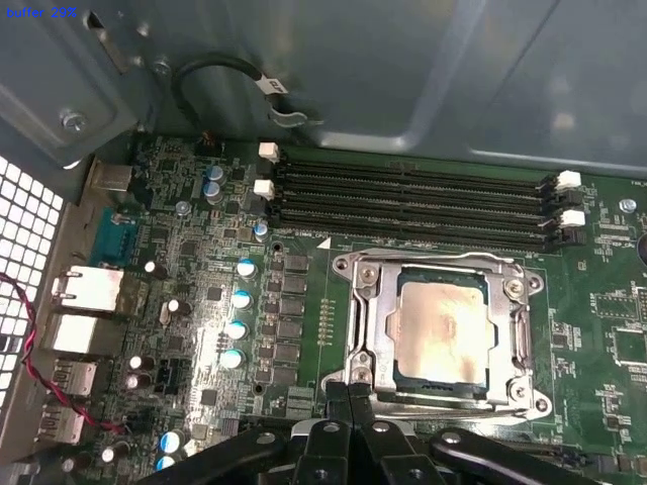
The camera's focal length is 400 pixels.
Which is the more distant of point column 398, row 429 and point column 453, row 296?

point column 453, row 296

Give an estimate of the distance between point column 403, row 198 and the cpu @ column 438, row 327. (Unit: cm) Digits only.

6.6

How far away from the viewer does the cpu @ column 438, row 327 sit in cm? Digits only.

17.9

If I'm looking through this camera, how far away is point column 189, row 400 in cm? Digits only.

17.6

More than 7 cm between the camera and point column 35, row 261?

yes

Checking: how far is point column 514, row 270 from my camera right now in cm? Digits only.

19.2

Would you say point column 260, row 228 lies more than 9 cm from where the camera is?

yes

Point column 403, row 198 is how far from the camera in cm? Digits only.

20.3

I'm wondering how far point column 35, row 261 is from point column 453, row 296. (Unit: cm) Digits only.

17.2

